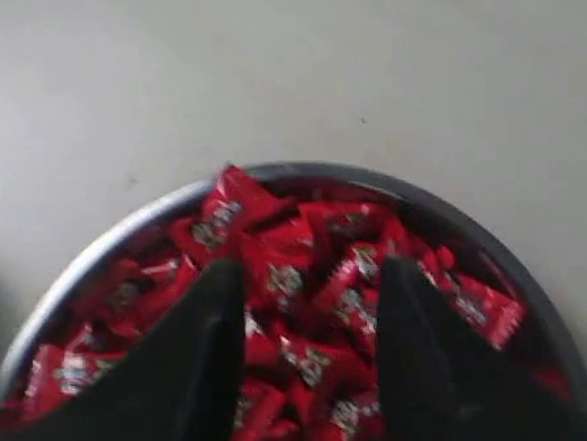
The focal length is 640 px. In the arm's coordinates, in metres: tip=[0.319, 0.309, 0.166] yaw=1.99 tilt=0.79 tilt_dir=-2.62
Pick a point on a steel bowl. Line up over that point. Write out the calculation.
Steel bowl: at (423, 211)
Where the gripper would land: (343, 371)
Offset right in the picture: about 0.036 m
Offset up in the picture: about 0.063 m
Picture right, in the arm's axes = (cos(yaw), sin(yaw)) = (cos(1.99), sin(1.99)) = (-0.407, 0.913)
Picture up, in the arm's axes = (-sin(yaw), cos(yaw)) = (-0.913, -0.407)
Move = offset right * picture right + offset up * picture up = 0.036 * (-0.407, 0.913) + 0.063 * (-0.913, -0.407) = (-0.072, 0.007) m
New position = tip + move = (0.319, 0.309) + (-0.072, 0.007) = (0.247, 0.316) m
Distance to move = sqrt((-0.072)^2 + 0.007^2) = 0.072 m
Lined up to begin with (within 0.02 m)? 0.072 >= 0.02, so no
